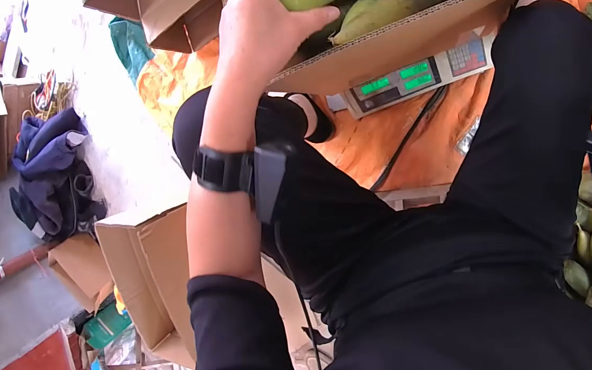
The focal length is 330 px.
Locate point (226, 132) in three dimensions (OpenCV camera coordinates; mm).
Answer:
(-58, -41, 263)

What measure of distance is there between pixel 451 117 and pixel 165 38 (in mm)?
679

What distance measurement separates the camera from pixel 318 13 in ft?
0.858

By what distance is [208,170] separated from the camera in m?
0.272

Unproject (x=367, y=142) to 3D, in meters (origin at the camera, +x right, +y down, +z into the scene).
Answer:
(0.156, -0.093, 0.698)

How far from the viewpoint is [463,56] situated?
0.537 meters

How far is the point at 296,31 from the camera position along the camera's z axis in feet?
0.828

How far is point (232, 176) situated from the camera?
279 mm

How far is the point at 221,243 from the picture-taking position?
297mm

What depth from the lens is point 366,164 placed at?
28.20 inches

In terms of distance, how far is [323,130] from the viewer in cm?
71.6

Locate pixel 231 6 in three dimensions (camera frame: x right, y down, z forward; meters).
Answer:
(-0.063, -0.148, 0.248)

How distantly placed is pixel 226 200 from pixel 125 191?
1.084 metres

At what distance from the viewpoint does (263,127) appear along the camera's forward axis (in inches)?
16.30
